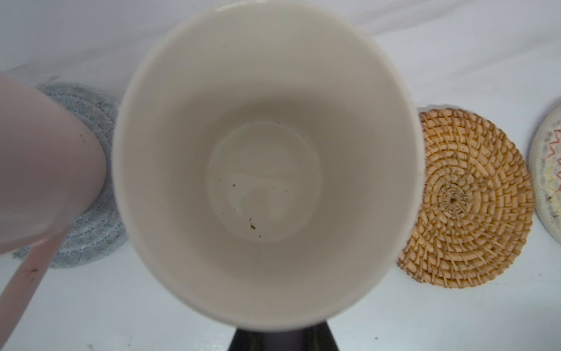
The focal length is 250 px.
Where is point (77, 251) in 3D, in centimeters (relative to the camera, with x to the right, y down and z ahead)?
(-12.2, 4.3, 15.5)

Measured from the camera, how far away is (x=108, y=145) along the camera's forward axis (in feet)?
0.52

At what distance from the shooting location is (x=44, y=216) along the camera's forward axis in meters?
0.11

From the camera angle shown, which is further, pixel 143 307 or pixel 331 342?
pixel 143 307

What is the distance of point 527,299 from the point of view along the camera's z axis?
0.541 ft

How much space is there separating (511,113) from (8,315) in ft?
0.94

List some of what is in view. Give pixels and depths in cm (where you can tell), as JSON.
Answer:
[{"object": "cream-pink mug", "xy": [4, 121], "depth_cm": 8.4}, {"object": "lavender mug", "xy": [260, 164]}, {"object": "rattan coaster", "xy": [466, 199], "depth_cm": 16.4}, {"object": "grey knitted coaster", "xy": [97, 218], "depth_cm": 15.6}]

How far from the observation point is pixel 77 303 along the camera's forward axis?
0.516 feet

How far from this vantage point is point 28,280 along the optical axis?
0.367ft

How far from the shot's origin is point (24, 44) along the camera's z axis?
0.531 feet

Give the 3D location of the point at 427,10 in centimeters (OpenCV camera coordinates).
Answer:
(10.2, -10.7, 16.9)

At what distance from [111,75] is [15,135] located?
0.09 metres

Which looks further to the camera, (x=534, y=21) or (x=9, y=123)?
(x=534, y=21)

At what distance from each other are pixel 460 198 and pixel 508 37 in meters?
0.11

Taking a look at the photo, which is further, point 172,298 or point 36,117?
point 172,298

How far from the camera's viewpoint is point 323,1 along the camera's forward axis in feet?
0.55

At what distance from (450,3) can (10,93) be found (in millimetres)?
244

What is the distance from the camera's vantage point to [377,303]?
0.16 meters
